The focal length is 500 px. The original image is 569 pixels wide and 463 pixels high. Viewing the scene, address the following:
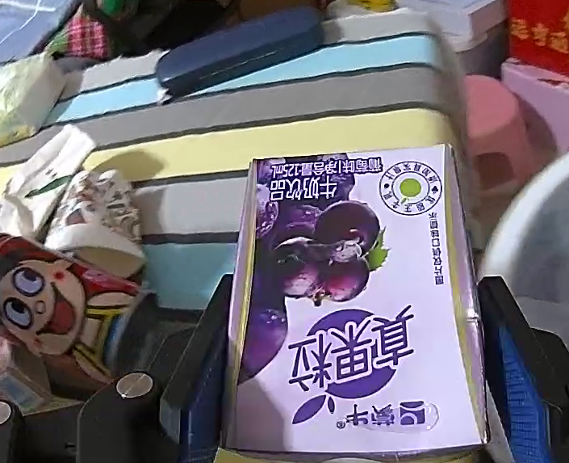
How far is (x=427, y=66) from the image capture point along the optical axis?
0.327m

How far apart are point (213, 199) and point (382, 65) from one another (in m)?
0.159

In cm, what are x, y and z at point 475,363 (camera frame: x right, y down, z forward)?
(3.4, 2.5, 8.5)

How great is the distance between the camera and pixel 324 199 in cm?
10.9

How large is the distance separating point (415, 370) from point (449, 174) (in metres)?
0.044

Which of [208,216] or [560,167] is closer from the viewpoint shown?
[560,167]

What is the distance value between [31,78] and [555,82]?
848mm

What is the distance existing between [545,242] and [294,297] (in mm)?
176

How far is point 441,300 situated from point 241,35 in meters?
0.352

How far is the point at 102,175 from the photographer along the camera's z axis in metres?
0.292

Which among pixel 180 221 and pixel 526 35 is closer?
pixel 180 221

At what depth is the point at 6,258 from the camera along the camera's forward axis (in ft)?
0.653

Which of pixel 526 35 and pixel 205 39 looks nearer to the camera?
pixel 205 39

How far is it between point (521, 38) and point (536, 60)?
0.051 metres

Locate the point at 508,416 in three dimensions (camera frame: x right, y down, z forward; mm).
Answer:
(41, 37, 83)

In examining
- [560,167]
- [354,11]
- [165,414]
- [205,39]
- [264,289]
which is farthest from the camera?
[354,11]

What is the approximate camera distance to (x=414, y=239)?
0.326 feet

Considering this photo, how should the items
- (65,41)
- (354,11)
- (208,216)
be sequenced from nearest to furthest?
(208,216) < (65,41) < (354,11)

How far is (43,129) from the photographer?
445mm

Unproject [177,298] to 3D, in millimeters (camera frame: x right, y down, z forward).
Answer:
(-55, 35, 250)

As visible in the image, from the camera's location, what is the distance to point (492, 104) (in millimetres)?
771

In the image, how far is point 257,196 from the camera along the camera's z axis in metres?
0.113

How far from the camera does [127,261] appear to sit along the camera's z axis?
255 millimetres
